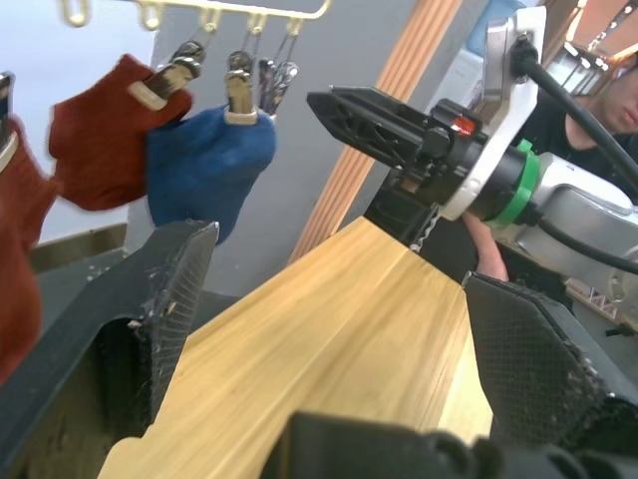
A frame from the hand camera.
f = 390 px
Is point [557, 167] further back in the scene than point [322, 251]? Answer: No
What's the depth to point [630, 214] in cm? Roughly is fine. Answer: 20cm
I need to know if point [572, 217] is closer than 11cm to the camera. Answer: No
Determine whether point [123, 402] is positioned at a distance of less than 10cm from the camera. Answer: Yes
